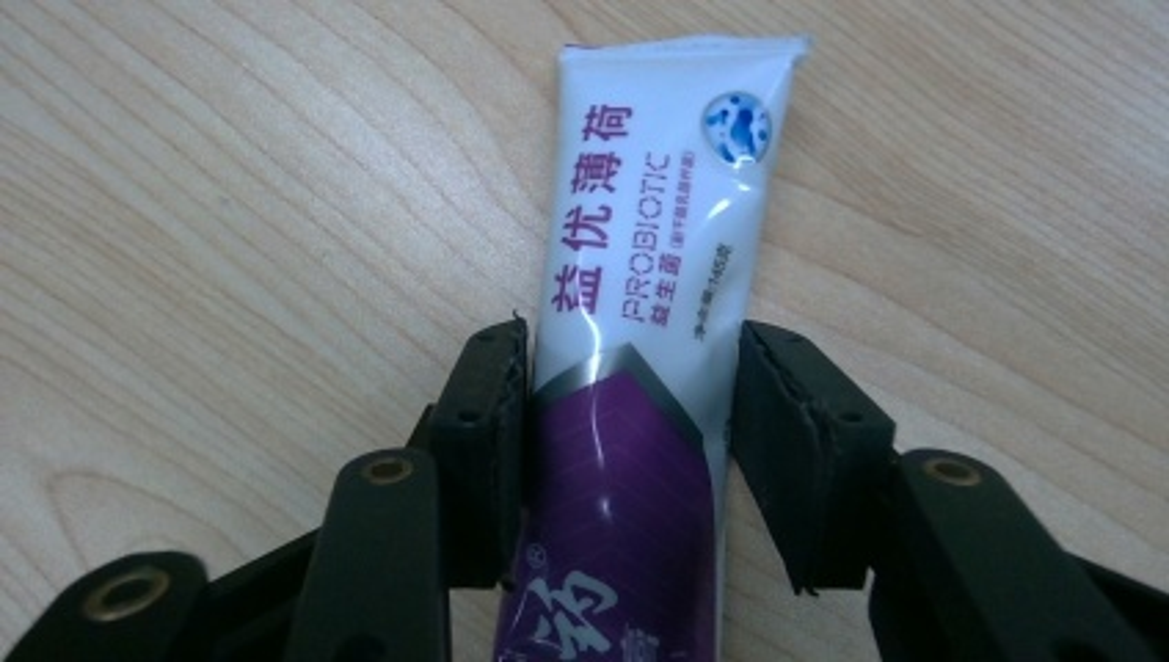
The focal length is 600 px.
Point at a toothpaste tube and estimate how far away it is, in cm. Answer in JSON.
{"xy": [671, 103], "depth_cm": 10.2}
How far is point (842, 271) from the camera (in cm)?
11.6
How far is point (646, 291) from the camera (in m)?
0.094
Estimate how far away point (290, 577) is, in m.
0.062
